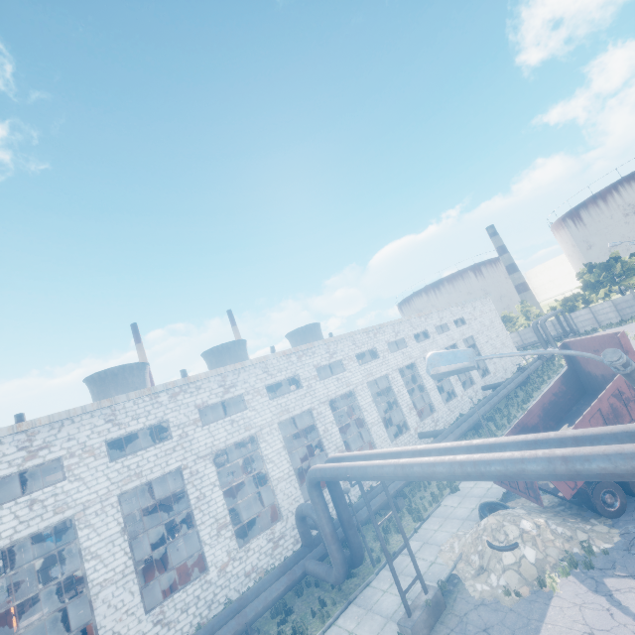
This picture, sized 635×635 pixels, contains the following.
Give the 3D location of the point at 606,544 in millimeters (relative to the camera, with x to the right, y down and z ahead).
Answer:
(9536, 7475, 10469)

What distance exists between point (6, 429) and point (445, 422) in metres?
31.1

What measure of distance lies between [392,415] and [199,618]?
21847 mm

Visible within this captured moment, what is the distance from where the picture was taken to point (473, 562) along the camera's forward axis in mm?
11859

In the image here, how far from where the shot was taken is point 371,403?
2594cm

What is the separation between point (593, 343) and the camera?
14133 millimetres

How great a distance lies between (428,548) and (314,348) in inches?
558

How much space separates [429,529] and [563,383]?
950 cm

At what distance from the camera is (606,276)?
51281mm

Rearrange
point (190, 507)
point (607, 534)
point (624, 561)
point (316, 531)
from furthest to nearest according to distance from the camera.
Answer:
point (316, 531) > point (190, 507) > point (607, 534) > point (624, 561)

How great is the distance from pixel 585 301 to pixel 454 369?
6587cm

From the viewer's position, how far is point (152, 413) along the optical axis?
55.0 ft

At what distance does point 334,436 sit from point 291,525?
243 inches

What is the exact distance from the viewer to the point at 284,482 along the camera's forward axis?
1938 centimetres

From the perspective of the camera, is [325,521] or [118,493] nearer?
[325,521]

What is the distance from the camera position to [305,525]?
15.7m

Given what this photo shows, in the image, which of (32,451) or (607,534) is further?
(32,451)

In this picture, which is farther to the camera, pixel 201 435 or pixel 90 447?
pixel 201 435

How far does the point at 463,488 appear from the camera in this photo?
1780 cm

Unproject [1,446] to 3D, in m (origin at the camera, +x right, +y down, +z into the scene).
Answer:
(-13.13, 5.38, 13.20)

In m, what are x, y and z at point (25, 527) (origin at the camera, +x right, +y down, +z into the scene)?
(-11.72, 8.42, 12.73)

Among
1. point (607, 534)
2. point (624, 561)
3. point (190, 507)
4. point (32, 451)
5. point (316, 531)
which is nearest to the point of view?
point (624, 561)

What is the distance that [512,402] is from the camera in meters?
29.6
